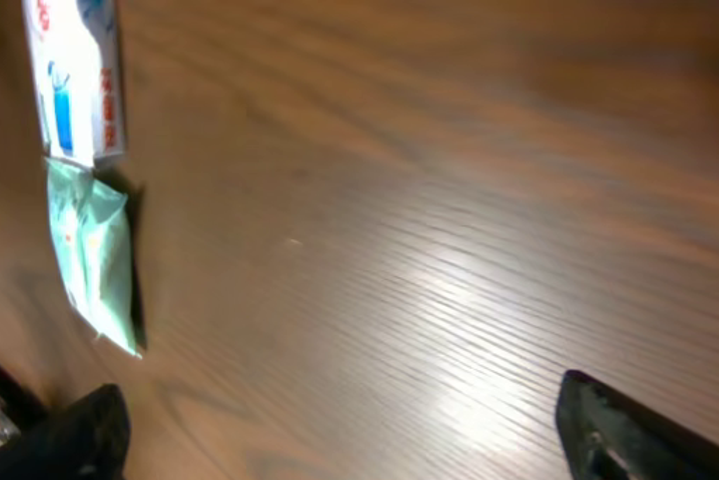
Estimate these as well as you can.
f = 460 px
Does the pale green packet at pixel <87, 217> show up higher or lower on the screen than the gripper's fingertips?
Higher
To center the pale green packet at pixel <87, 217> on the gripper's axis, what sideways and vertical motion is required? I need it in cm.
15.3 cm to the left, 2.7 cm down
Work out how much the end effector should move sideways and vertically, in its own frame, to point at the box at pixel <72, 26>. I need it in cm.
14.0 cm to the left, 8.0 cm up
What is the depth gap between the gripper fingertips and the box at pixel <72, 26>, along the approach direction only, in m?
0.197 m
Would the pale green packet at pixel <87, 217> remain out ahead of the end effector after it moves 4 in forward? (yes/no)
Yes
